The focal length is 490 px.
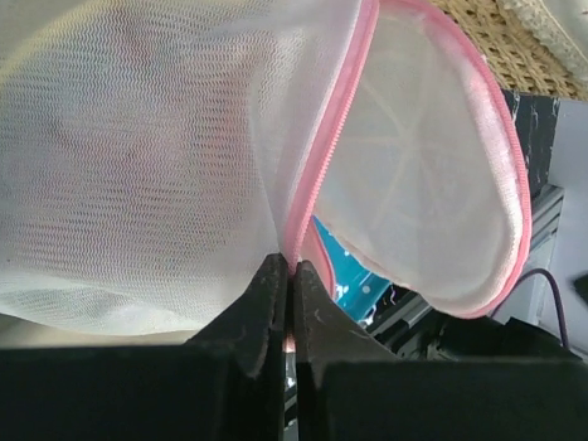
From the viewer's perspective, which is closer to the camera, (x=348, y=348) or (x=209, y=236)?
(x=348, y=348)

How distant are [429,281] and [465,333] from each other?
0.398m

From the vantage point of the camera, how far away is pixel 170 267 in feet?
0.519

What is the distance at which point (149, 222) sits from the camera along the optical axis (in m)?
0.155

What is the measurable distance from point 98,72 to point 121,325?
92mm

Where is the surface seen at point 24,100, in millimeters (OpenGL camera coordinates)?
(-89, 40, -160)

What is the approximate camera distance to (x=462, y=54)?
0.165 m

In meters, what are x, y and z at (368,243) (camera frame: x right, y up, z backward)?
(0.032, -0.010, -0.215)

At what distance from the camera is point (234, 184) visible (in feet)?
0.483

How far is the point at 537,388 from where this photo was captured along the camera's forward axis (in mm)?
34

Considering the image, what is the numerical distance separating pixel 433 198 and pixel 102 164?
0.403ft

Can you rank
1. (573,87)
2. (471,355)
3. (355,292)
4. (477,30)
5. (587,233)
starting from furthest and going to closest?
(587,233)
(471,355)
(355,292)
(573,87)
(477,30)

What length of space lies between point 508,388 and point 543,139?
0.687 m

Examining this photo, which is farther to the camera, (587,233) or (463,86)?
(587,233)

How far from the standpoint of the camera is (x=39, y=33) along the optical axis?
0.516ft

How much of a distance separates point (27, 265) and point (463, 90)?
0.530 feet

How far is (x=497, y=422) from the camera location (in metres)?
0.033

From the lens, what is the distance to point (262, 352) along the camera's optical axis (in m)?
0.080

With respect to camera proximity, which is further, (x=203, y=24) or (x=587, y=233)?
(x=587, y=233)

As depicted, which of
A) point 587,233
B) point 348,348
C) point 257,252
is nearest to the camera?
point 348,348

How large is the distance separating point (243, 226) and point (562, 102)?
2.069ft

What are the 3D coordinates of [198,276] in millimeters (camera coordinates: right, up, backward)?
(-30, -18, -158)

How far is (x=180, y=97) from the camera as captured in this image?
15.2 cm
